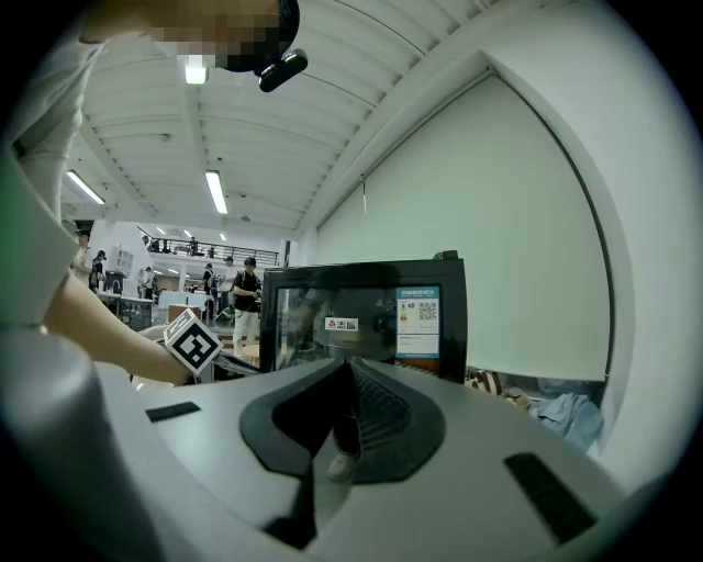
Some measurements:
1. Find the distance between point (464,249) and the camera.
about 87cm
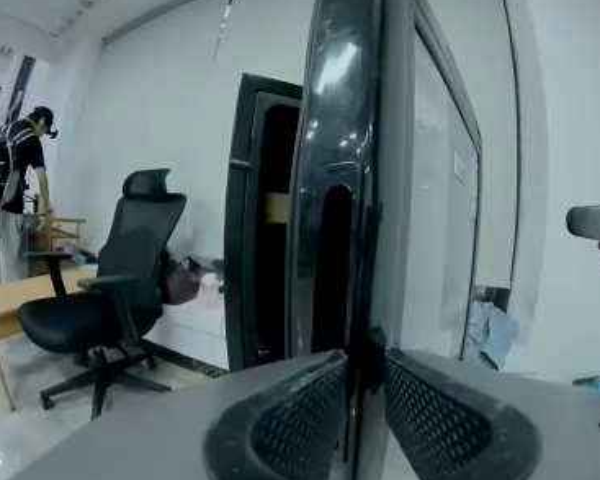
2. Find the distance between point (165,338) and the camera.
about 138cm
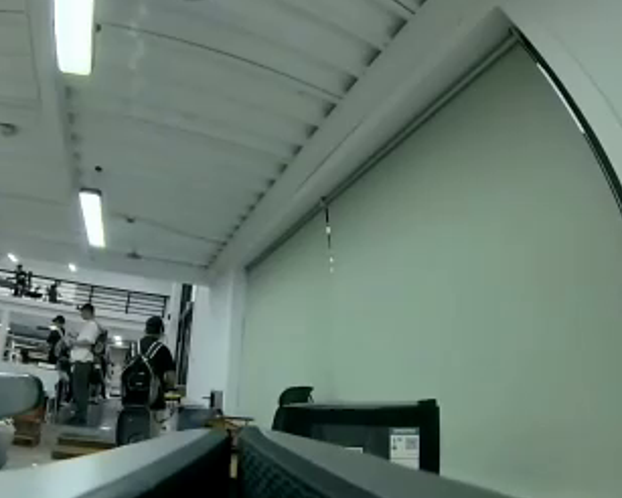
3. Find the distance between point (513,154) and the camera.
about 131cm
